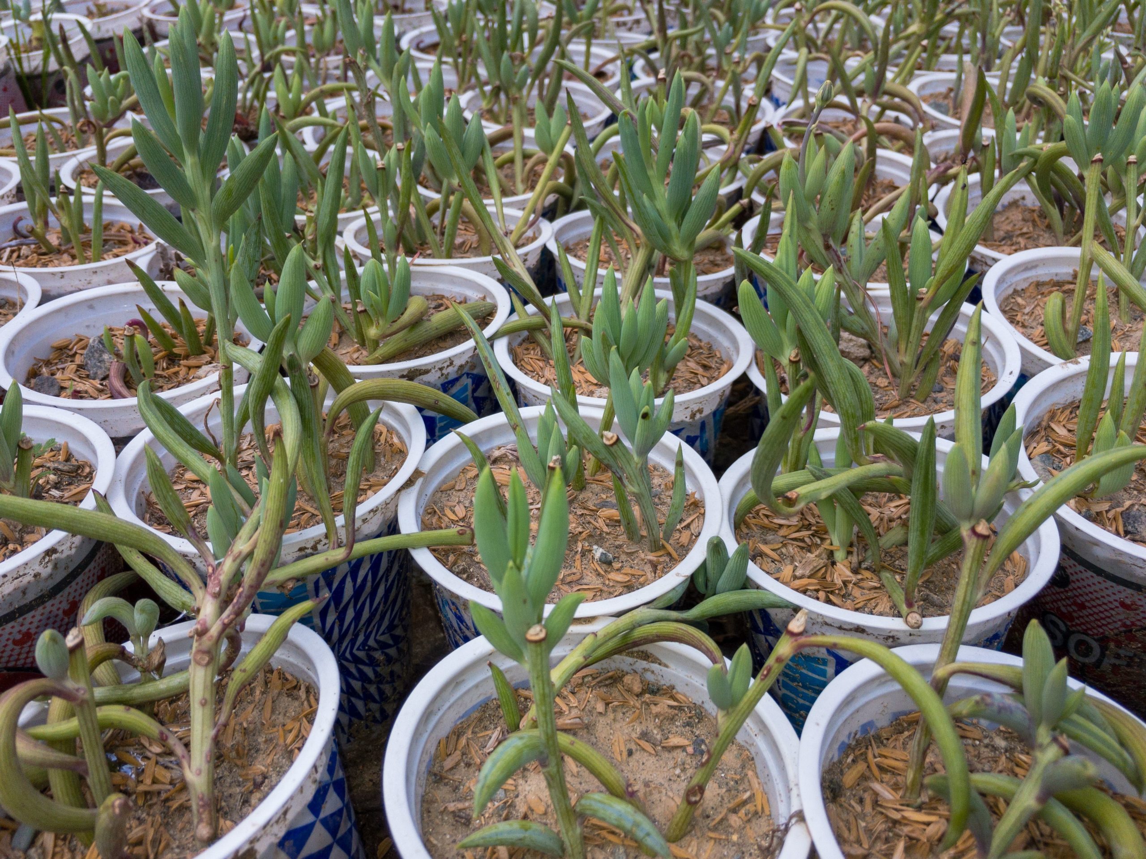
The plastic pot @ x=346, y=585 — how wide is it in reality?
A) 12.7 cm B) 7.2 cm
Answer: B) 7.2 cm
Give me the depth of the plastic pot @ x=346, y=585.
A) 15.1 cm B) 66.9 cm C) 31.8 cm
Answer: C) 31.8 cm
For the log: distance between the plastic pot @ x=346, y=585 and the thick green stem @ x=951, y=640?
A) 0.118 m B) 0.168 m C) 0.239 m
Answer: B) 0.168 m
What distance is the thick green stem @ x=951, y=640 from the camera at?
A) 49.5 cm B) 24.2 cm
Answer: B) 24.2 cm
